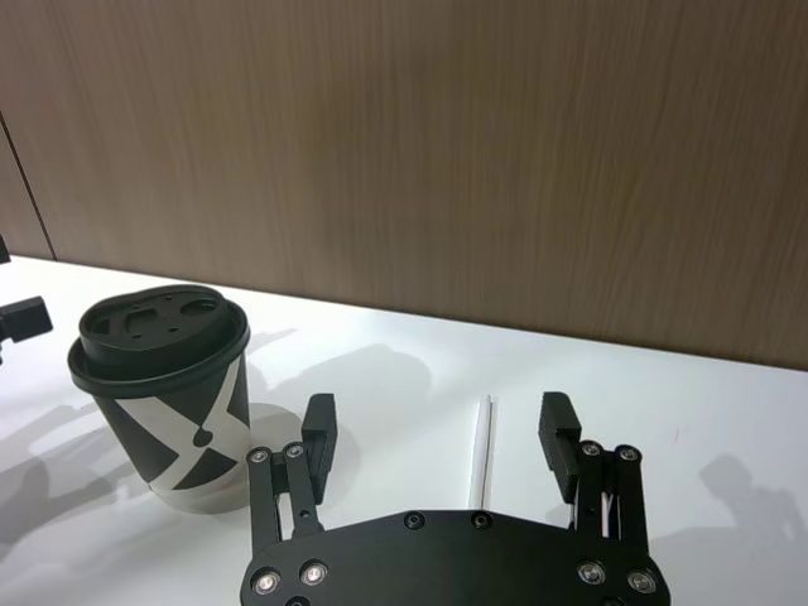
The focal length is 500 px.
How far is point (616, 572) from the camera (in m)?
0.100
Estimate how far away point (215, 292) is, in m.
0.283
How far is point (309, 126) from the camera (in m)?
0.415
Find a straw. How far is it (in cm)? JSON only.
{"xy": [482, 447], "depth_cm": 32.0}
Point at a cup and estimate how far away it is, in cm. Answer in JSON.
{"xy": [171, 380], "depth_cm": 23.4}
